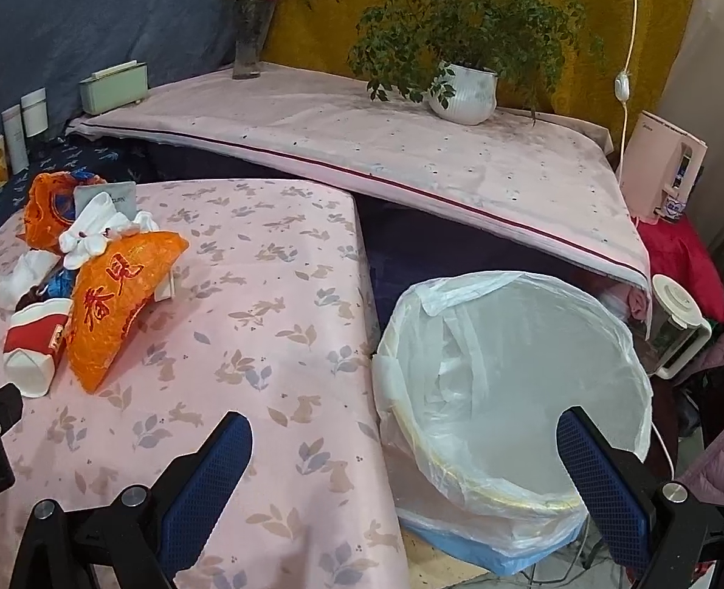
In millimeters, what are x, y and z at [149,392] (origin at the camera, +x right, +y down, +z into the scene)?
(-167, 73, 254)

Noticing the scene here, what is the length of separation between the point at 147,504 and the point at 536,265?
0.690 m

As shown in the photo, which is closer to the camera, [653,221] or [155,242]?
[155,242]

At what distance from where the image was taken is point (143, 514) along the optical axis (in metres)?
0.061

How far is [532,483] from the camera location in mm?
357

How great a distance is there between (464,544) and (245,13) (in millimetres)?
1381

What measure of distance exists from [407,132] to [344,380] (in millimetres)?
546

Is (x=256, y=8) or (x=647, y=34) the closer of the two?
(x=647, y=34)

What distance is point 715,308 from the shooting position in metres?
0.565

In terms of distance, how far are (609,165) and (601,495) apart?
917 mm

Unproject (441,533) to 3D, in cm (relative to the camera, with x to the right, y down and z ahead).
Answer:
(5.7, 18.8, 24.8)

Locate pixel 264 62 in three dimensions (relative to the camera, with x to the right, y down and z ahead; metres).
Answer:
(-0.388, -0.865, 1.191)

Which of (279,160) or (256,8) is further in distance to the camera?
(256,8)

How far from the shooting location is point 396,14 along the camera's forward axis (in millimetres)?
605

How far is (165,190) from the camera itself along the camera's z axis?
1.644ft

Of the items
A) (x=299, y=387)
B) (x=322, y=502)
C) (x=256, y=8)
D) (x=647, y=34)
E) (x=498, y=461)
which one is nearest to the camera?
(x=322, y=502)

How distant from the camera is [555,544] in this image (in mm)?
225

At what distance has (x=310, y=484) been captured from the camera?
21.5 centimetres

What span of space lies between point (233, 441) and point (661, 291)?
0.730 m

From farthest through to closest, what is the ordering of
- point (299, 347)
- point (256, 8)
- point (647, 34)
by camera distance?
point (256, 8) > point (647, 34) > point (299, 347)

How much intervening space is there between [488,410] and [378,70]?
69.4 centimetres

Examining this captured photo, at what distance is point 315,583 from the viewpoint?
6.55 inches

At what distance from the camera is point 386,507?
0.693ft
